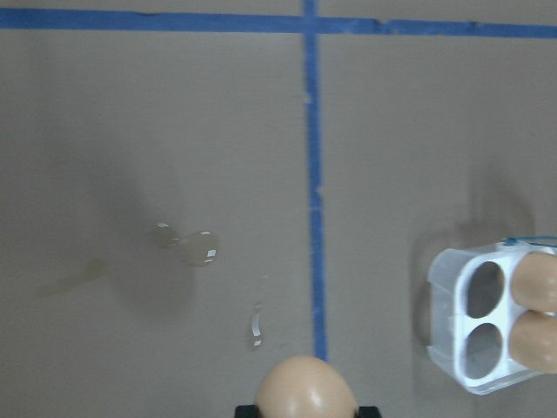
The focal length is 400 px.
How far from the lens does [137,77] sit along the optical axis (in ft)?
0.728

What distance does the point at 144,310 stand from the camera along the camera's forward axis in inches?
9.42

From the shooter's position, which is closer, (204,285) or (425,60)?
(204,285)

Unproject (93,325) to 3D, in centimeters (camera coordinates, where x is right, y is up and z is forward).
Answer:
(-10.6, -6.5, 23.1)

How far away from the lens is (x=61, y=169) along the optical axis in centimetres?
21.5

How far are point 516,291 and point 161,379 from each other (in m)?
0.252

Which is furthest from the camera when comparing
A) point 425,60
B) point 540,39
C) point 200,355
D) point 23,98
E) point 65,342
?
point 540,39

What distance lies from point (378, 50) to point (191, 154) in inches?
5.62

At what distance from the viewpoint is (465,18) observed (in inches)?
11.40

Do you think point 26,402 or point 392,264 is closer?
point 26,402

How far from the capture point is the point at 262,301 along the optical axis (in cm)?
26.4

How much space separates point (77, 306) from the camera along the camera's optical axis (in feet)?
0.743

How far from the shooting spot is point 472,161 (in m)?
0.308

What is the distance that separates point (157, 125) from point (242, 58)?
2.51 inches

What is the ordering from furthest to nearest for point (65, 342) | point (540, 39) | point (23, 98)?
point (540, 39) > point (65, 342) > point (23, 98)

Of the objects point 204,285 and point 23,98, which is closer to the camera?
point 23,98

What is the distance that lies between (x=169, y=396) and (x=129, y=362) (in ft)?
0.112

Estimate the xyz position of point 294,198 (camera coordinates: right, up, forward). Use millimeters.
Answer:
(10, 9, 262)

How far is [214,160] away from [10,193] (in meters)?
0.108

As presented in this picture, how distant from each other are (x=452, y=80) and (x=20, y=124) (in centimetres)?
27.7

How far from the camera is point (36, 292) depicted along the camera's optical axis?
21.9 centimetres

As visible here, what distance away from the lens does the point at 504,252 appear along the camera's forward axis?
0.946ft

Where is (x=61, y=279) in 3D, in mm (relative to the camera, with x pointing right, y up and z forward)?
(-119, -37, 222)
